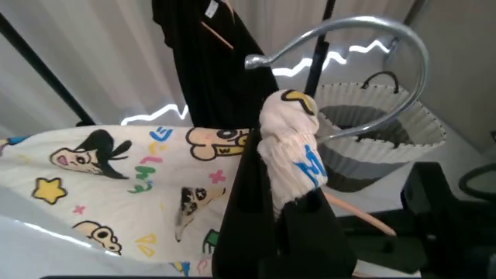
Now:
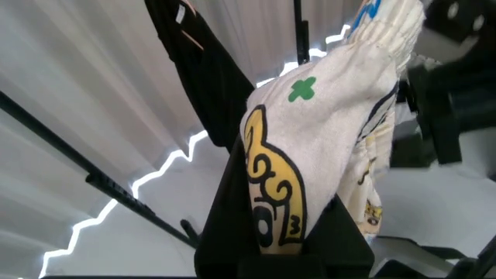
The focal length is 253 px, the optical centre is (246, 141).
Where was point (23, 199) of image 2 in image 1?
[16, 101]
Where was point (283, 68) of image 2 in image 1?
[302, 60]
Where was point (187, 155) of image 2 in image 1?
[180, 112]
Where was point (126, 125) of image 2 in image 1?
[132, 65]
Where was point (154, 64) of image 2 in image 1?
hidden
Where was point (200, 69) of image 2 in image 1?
[206, 57]
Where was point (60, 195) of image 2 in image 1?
[51, 108]
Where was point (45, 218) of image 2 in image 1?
[32, 124]
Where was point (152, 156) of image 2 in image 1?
[148, 100]
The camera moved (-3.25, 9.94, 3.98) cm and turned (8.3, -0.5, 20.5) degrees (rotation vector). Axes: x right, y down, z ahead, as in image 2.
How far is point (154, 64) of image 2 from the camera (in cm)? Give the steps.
In image 1: hidden, so can't triangulate
Depth ≈ 116.8 cm
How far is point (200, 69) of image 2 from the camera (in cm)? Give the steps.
In image 1: (206, 57)
Lens distortion: small
Without the rotation = (206, 57) rotated by (-8.3, 0.5, -20.5) degrees = (190, 113)
Parallax in y = 113 - 69 = 44 px
Pixels from centre = 113 - 141 = -28 px
Depth = (focal length · move down - pixels from centre · move ahead) / parallax = (253 · 9.94 - (-28) · 3.98) / 44 = (2514.82 - (-111.44)) / 44 = 2626.26 / 44 = 59.7 cm
